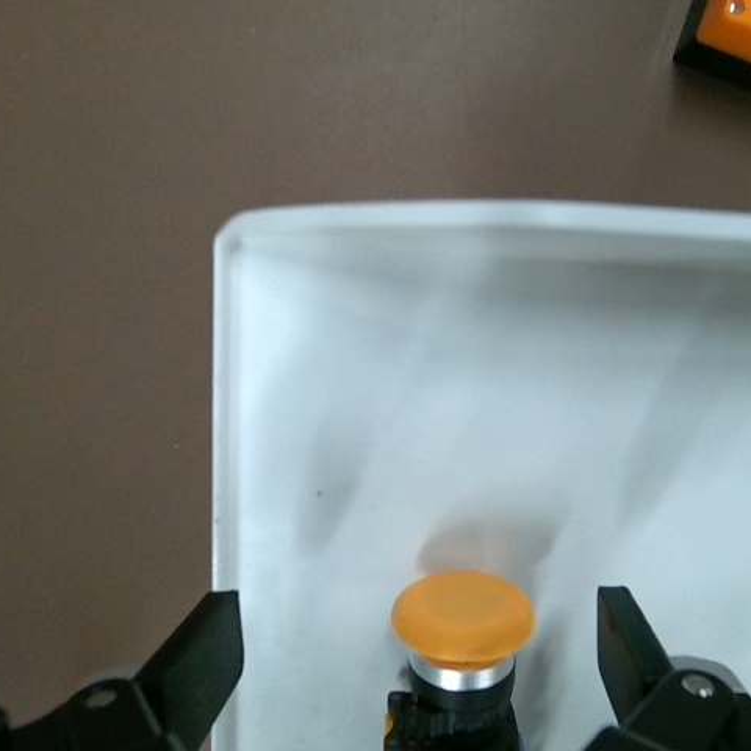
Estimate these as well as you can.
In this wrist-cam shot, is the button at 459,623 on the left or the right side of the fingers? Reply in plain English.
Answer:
To center on the button at 459,623, the arm must translate right.
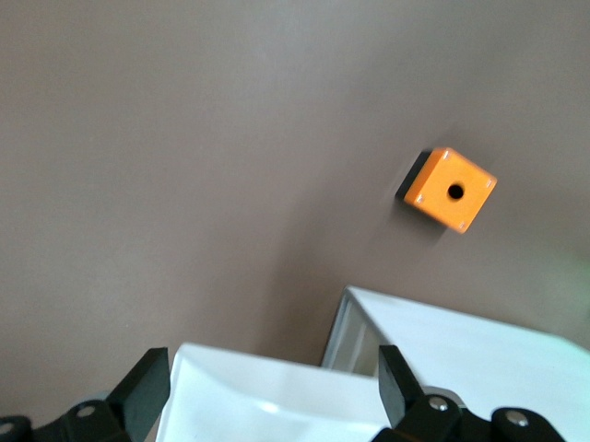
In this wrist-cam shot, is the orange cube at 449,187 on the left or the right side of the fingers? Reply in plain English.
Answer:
To center on the orange cube at 449,187, the arm must translate right.
